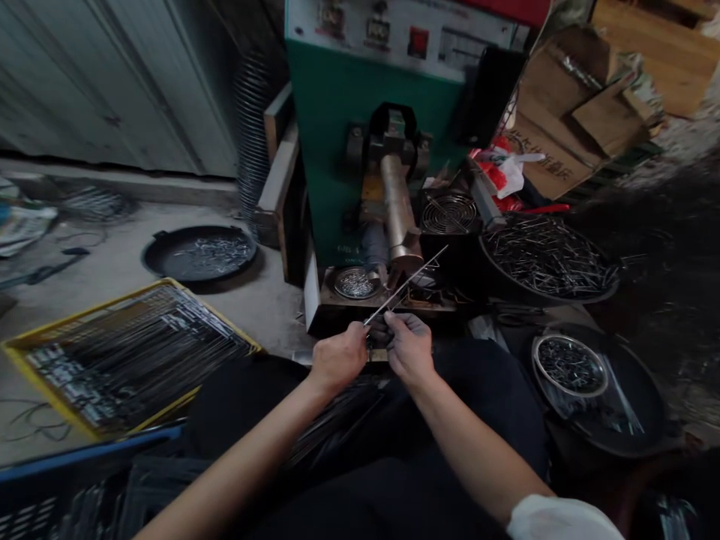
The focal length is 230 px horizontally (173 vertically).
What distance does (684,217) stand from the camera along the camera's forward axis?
983 mm

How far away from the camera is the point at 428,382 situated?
300mm

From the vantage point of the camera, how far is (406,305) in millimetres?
918

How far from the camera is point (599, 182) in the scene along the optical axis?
1.042m

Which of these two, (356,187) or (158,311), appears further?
(158,311)

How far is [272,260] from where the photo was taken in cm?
122.4

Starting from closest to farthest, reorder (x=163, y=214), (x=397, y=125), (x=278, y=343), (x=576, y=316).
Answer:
(x=397, y=125) → (x=576, y=316) → (x=278, y=343) → (x=163, y=214)

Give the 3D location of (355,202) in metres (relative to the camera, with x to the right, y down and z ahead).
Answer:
(-0.008, -0.233, 0.629)

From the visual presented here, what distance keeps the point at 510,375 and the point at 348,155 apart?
0.627m

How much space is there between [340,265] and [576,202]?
146.8 centimetres

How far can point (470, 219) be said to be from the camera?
1.902 feet

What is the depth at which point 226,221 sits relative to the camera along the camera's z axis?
121.9 centimetres

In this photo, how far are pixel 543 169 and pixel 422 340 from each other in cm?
103.2

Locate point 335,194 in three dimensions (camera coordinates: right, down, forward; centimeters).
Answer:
(-5.7, -25.3, 61.6)

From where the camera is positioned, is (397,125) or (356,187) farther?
(356,187)

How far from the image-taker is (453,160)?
0.490 m

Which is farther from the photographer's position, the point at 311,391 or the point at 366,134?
the point at 366,134

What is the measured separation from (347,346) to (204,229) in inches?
50.49

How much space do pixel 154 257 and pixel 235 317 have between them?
49.9 cm

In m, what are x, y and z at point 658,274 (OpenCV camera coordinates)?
(1.551, 0.034, 0.964)

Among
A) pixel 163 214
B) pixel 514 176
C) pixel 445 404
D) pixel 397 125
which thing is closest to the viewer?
pixel 445 404

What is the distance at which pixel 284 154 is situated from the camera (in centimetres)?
44.5

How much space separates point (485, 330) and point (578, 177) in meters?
0.899
